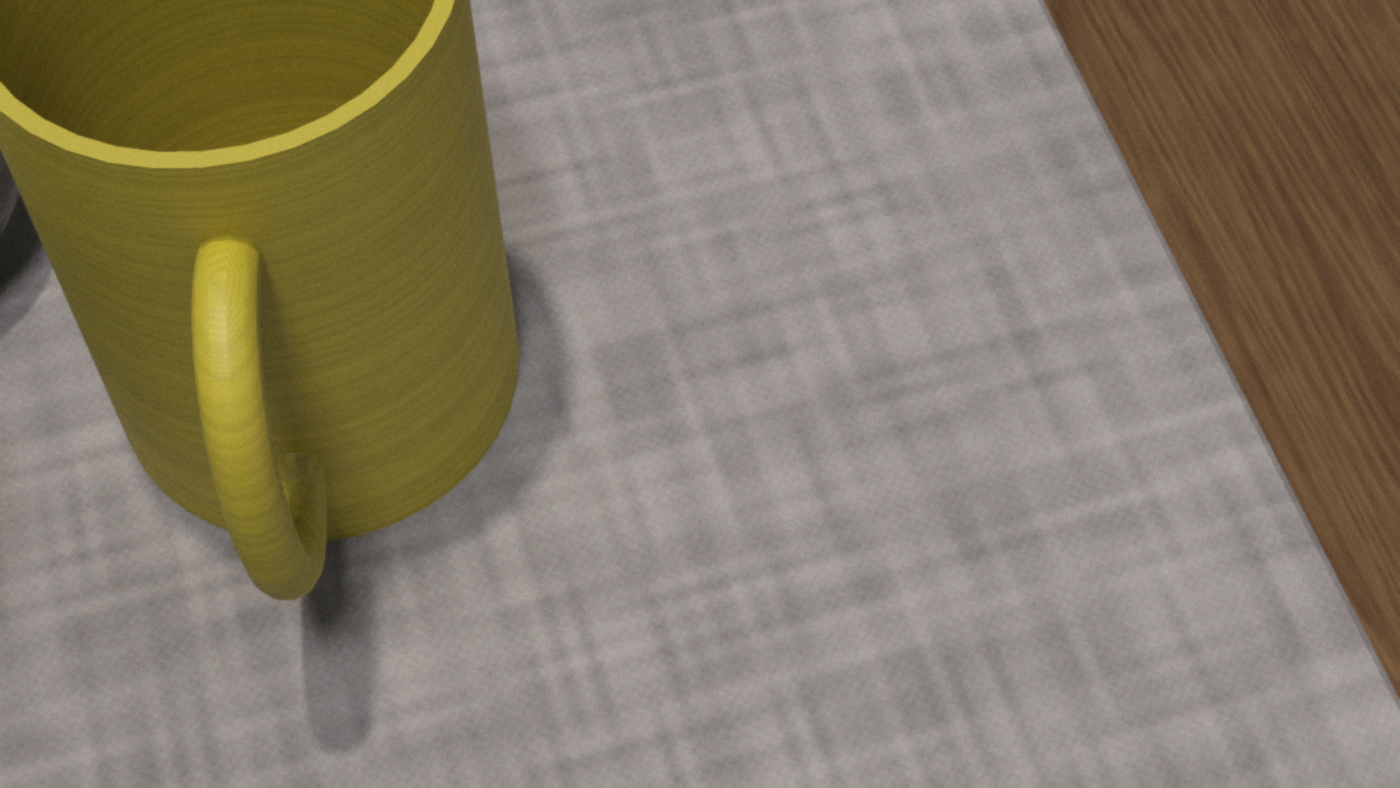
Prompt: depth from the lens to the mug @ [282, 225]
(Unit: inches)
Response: 13.3 inches

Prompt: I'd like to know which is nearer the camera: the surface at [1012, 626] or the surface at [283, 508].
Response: The surface at [283, 508]

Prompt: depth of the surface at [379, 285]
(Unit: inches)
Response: 14.3 inches

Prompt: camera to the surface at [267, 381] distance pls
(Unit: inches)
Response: 14.7 inches

